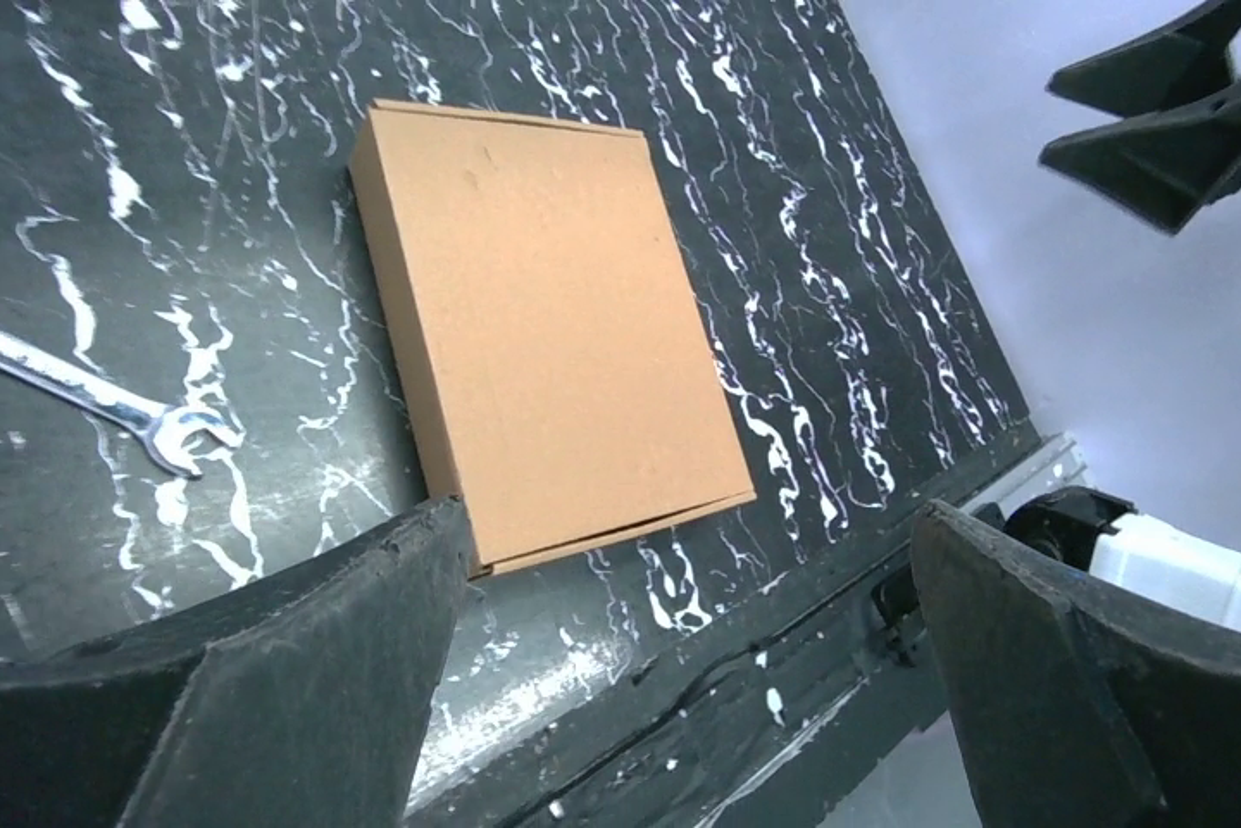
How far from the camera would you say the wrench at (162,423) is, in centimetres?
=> 35.2 centimetres or so.
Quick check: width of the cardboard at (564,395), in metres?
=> 0.187 metres
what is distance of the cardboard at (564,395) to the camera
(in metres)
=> I'd say 0.413 metres.
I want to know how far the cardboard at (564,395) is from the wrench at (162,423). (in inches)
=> They're about 7.6 inches apart.
